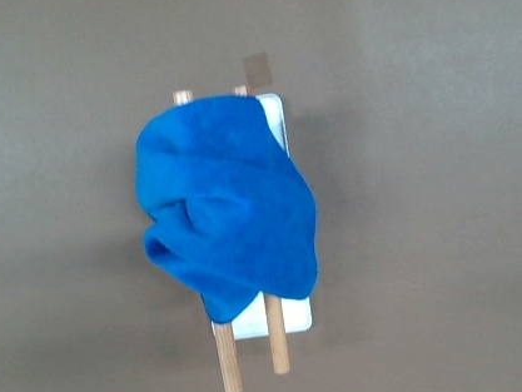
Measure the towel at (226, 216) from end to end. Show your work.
Physical span ≈ 15.1 cm
Edges: (190, 103), (253, 299)
Span in pixels = √((253 - 190)² + (299 - 103)²) = 206 px
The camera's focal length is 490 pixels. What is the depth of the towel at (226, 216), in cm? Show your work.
Distance from the camera = focal length × physical span / span in pixels = 490 × 15.1 / 206 = 35.9 cm
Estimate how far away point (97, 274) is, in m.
0.51
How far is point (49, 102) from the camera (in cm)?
47.2
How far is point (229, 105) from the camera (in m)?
0.35
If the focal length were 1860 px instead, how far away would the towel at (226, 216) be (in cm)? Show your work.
Distance from the camera = focal length × physical span / span in pixels = 1860 × 15.1 / 206 = 136.3 cm
